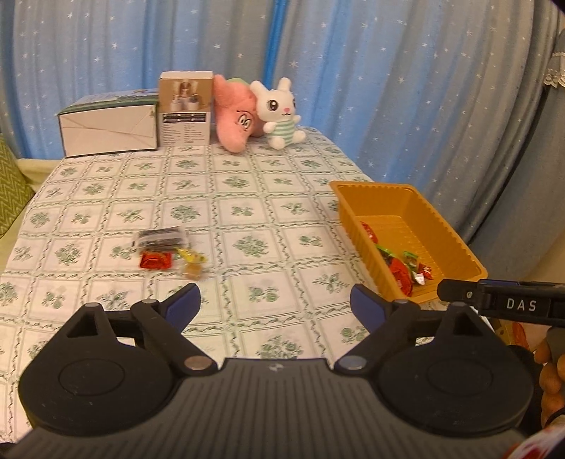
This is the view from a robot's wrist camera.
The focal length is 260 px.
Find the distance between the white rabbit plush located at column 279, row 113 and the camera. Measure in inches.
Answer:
25 inches
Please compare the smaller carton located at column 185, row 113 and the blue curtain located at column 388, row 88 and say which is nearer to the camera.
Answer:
the smaller carton
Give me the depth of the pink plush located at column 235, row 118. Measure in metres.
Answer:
0.63 metres
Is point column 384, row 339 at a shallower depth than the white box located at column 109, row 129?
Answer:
yes
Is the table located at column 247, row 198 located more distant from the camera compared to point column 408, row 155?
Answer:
no
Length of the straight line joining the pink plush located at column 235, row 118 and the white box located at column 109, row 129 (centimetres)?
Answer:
32 centimetres
